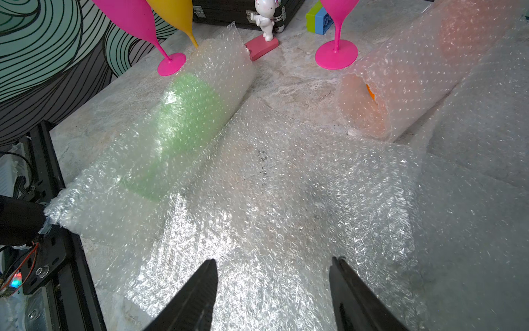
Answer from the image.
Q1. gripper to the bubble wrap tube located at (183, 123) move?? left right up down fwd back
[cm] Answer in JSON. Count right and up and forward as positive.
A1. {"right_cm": -11.7, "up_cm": 2.2, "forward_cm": 18.5}

